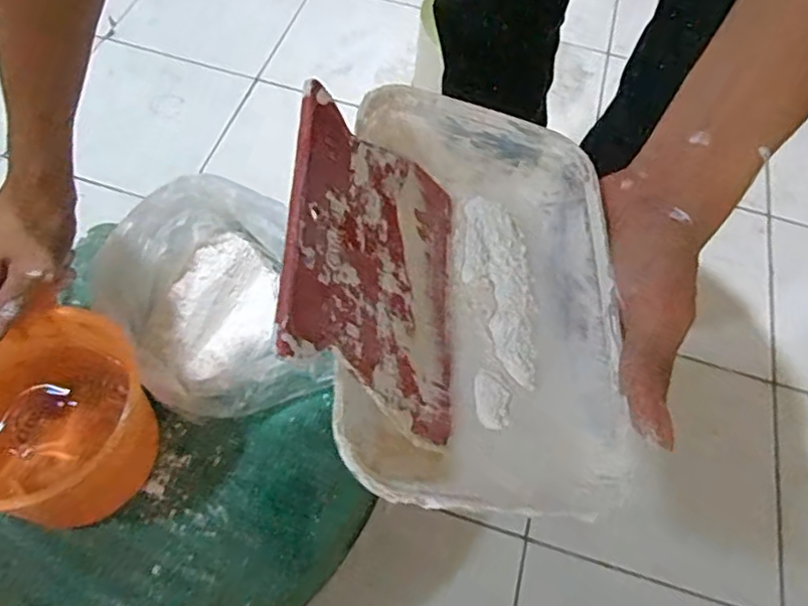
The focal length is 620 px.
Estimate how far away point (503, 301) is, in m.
0.222
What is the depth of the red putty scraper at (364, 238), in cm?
23.4
